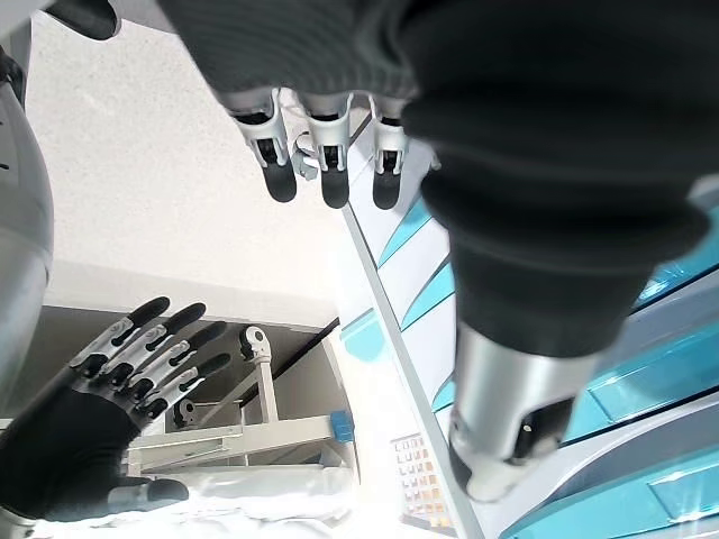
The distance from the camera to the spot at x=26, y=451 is 17.6 cm.
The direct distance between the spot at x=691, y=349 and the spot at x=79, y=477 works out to 40.2 cm.
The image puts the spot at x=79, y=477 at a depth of 17.6 cm.
